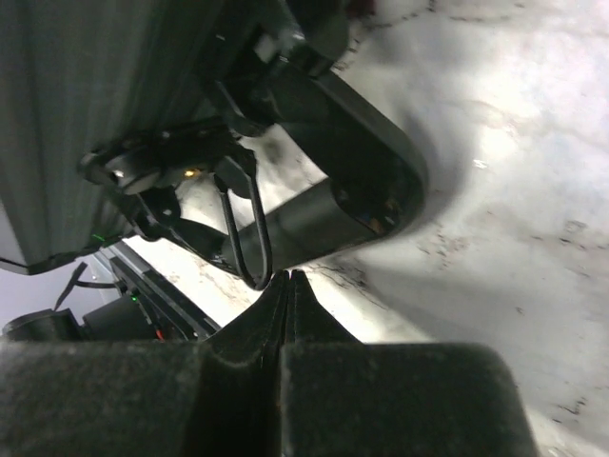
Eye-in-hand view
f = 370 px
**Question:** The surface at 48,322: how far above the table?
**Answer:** Its height is 0.094 meters.

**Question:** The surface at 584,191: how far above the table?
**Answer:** It's 0.000 meters up.

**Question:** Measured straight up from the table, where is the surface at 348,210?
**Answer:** It's 0.021 meters up.

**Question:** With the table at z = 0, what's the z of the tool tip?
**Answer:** I'd estimate 0.018 meters.

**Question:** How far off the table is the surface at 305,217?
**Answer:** Its height is 0.022 meters.

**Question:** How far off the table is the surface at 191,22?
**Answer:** Its height is 0.053 meters.

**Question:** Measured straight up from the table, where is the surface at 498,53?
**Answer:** It's 0.000 meters up.

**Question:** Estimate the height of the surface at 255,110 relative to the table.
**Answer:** It's 0.040 meters up.

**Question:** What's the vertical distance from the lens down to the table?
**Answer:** The camera is at 0.095 meters.

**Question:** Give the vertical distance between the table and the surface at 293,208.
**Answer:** It's 0.021 meters up.

